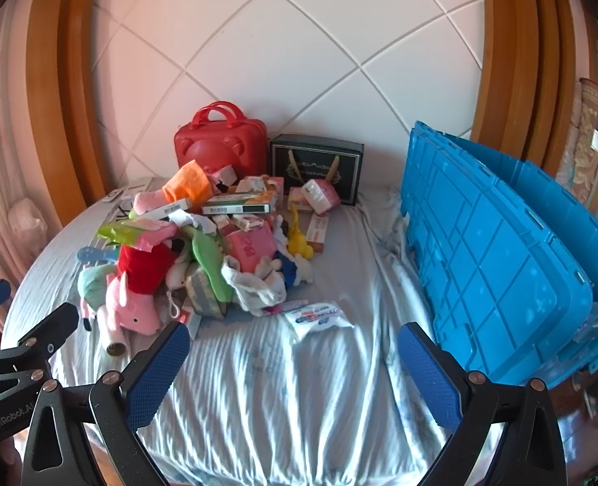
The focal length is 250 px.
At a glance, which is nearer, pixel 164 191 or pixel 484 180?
pixel 484 180

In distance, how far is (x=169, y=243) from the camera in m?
0.43

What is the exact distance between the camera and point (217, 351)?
40.9cm

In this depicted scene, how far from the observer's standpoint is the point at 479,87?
0.66 metres

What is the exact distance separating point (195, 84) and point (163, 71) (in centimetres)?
16.8

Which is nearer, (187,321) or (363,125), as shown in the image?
(187,321)

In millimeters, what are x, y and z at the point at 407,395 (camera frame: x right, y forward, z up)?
(185, 341, -254)

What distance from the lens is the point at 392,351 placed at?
16.31 inches

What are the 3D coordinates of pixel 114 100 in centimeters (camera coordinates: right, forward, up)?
(-81.6, 77.4, 65.0)

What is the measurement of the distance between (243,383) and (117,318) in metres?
0.27

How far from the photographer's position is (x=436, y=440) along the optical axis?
26.7 centimetres

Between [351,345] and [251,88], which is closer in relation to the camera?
[351,345]

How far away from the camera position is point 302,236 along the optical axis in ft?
2.04

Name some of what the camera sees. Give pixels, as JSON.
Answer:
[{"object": "large blue plastic crate", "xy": [495, 249]}]

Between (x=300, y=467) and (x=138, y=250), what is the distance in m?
0.43

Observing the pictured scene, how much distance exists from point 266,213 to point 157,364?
1.689 feet

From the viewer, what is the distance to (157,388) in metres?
0.07

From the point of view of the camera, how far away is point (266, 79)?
30.64 inches
